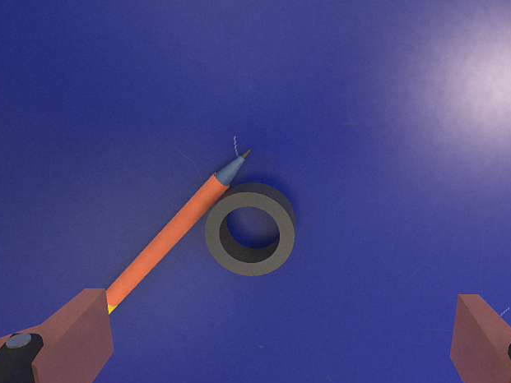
**Estimate how far the roll of tape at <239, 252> sits to the left or right of the gripper tips. Use inches. A rough figure will do. Use a full sentence.**
To line the gripper up with the roll of tape, it needs to move 1 inch left.

**Need to align with the surface at <350, 332>: what's my horizontal and vertical correction? Use inches. A rough figure will do. Use a full sentence.**
The sideways and vertical offset from the gripper's axis to the surface at <350, 332> is 1 inch right and 3 inches down.

**how far ahead of the gripper tips is the roll of tape along its axis
Use inches. A rough figure will do. Use a full sentence.**
The along-axis distance from the fingertips to the roll of tape works out to 4 inches.

**Q: lateral offset of the surface at <121, 66> from the end effector's fingertips. Use inches. A rough figure will do. Use a full sentence.**
The side-to-side move that centers the gripper on the surface at <121, 66> is 3 inches left.

**left or right for the pen
Use a full sentence.**
Horizontally, the pen is offset from the gripper to the left.

**image from the wrist: is it up or down to get on the surface at <121, 66>
Use a full sentence.**
For pointing at the surface at <121, 66>, the required shift in the wrist image is up.

**which way to nudge the arm for the surface at <351, 298>, left or right
Use a full sentence.**
Horizontally, the surface at <351, 298> is offset from the gripper to the right.

